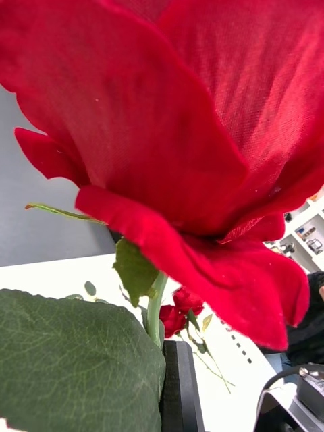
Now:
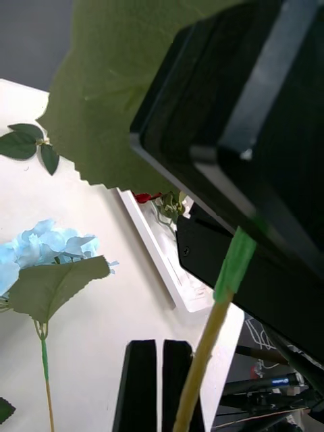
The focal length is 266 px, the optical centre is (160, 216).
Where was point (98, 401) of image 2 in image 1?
out of view
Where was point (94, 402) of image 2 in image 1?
out of view
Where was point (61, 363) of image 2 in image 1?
out of view
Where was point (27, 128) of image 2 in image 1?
[72, 298]
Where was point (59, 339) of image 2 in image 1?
out of view
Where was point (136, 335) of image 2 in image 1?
out of view
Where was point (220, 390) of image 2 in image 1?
out of view
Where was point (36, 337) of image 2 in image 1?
out of view
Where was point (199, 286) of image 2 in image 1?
[237, 415]
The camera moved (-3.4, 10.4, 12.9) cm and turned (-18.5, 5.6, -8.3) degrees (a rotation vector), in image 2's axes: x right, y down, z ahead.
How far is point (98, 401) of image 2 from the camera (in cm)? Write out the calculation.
In image 1: out of view, so can't triangulate
Estimated depth: about 34.1 cm
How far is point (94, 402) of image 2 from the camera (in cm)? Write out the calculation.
In image 1: out of view, so can't triangulate
Estimated depth: about 33.6 cm
